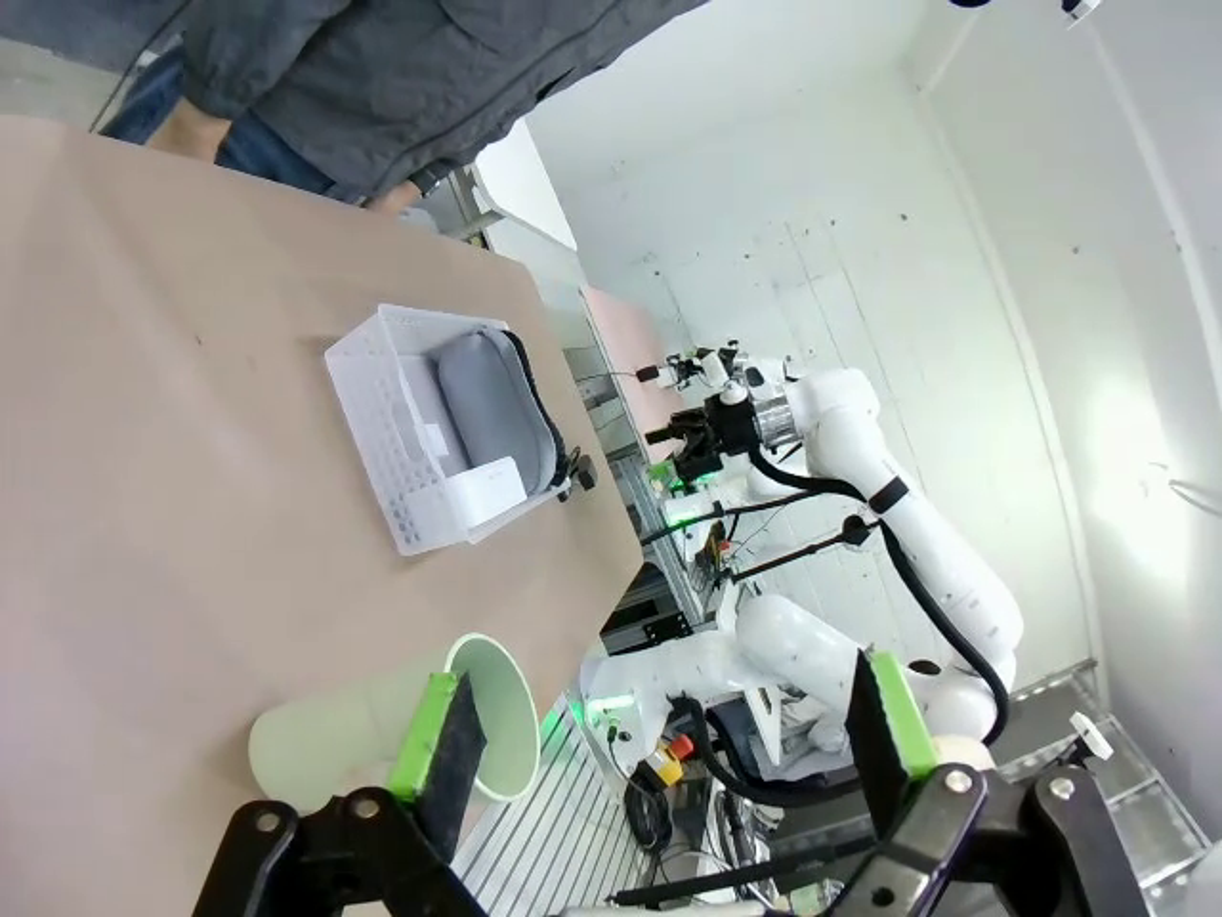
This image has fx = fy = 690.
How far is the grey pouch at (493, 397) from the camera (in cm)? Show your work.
True size ≈ 18.6 cm
Endpoints: (468, 335), (533, 494)
Size in pixels = √((533 − 468)² + (494 − 335)²) = 172 px
Distance from the camera = focal length × true size / size in pixels = 690 × 18.6 / 172 = 74.6 cm
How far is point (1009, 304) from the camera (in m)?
2.84
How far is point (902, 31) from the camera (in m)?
2.34
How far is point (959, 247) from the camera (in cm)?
288.2
